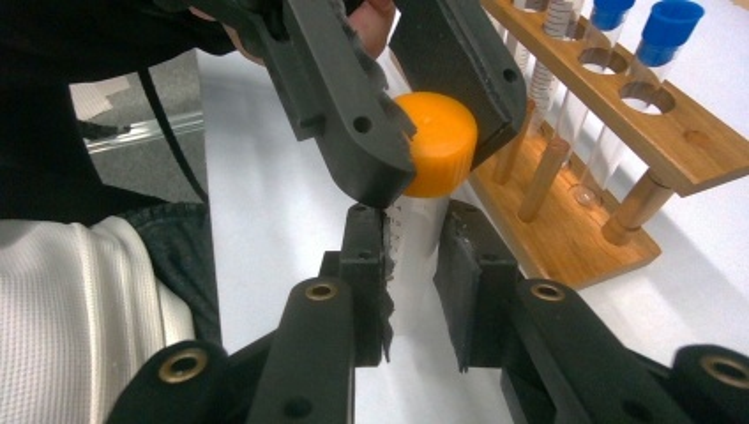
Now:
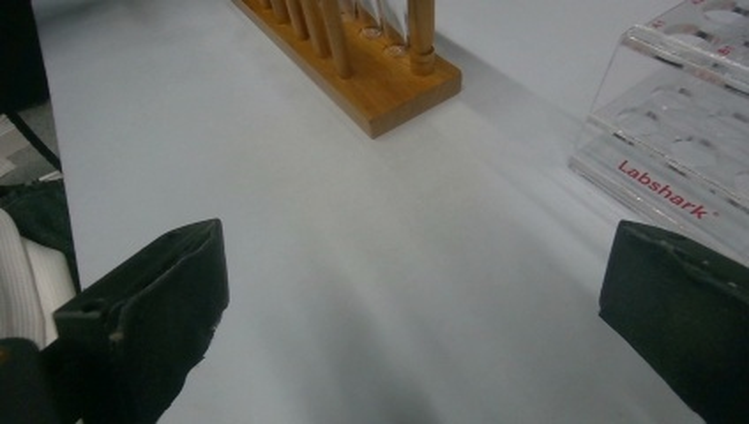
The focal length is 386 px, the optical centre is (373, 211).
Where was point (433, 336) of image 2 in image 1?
out of view
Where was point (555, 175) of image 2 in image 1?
out of view
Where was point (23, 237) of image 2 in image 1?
[156, 277]
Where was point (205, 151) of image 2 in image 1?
hidden
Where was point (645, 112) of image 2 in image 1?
out of view
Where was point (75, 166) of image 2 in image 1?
[225, 235]
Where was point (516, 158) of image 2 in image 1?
hidden
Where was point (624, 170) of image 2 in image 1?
out of view
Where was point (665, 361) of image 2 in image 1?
on the gripper
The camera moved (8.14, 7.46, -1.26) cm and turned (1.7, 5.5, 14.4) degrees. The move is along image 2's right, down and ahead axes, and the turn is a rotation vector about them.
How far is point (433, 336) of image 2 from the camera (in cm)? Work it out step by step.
Same point in image 1: out of view, so can't triangulate
Estimated depth ≈ 15.3 cm
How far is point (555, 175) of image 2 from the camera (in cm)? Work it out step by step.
Same point in image 1: out of view, so can't triangulate
Estimated depth ≈ 19.4 cm
